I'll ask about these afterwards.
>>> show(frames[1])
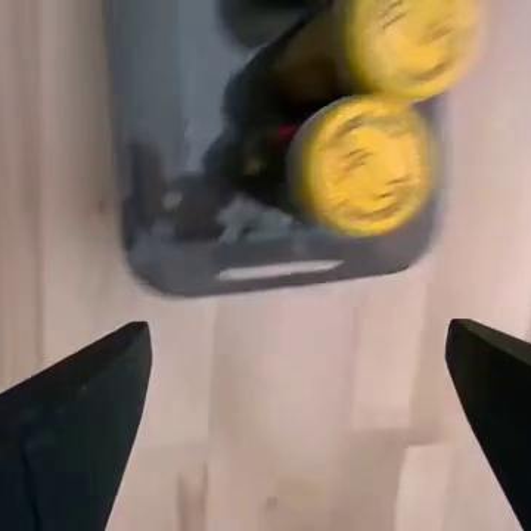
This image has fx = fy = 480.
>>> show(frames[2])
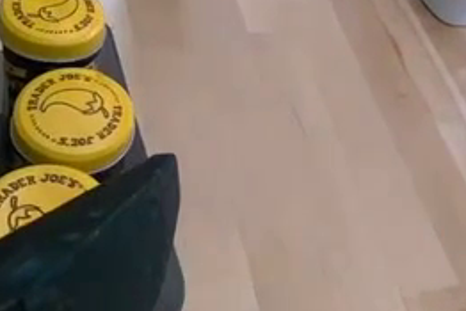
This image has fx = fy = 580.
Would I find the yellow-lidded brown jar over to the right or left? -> Left.
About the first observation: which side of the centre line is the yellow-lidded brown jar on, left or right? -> Right.
